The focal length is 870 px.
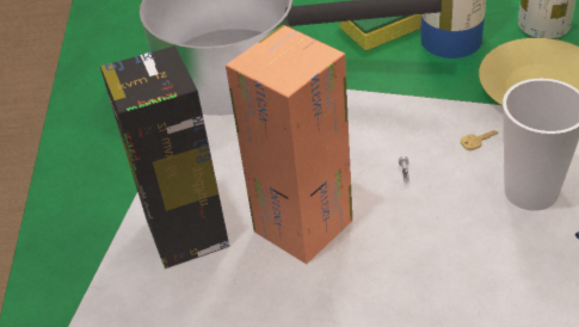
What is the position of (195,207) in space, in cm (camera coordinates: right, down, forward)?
(-8.6, 4.0, 79.9)

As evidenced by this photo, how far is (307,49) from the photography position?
727mm

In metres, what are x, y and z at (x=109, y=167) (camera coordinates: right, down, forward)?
(-0.192, 0.005, 0.948)

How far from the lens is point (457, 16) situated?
3.273 ft

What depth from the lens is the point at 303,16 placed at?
0.964 m

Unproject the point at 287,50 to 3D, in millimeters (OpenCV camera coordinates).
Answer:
(-2, -94, 728)

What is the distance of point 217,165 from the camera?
936 mm

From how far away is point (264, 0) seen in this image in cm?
106.3

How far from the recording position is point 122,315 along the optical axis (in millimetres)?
802

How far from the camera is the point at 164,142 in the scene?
0.738m

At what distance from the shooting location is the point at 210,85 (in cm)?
96.5

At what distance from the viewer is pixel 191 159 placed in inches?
29.95
